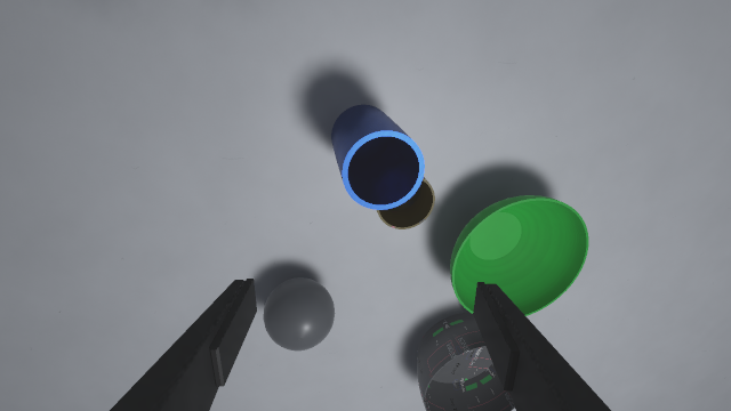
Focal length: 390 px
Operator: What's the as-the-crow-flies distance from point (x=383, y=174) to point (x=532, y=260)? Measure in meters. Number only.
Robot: 0.175
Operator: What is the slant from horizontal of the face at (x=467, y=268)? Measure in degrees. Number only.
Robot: 44
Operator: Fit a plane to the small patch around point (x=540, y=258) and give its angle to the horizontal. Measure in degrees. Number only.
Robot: 48
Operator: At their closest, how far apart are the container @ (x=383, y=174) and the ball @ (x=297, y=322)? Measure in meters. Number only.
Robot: 0.095
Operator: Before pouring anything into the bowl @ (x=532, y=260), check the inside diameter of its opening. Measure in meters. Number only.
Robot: 0.111
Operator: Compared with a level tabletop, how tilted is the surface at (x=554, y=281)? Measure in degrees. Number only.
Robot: 67
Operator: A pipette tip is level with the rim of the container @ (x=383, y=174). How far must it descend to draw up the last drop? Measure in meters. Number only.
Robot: 0.073
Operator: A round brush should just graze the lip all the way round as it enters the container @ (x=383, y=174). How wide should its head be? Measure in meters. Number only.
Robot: 0.042
